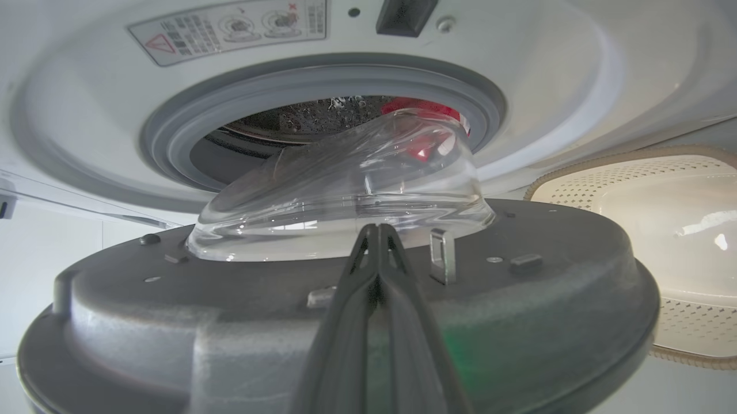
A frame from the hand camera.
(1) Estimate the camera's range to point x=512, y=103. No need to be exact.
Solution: about 9 in
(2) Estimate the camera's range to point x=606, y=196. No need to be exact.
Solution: about 16 in
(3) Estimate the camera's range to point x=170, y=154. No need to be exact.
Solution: about 9 in
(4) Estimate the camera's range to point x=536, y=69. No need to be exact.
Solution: about 7 in
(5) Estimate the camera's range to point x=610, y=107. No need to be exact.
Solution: about 8 in
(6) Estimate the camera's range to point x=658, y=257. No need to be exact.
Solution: about 15 in
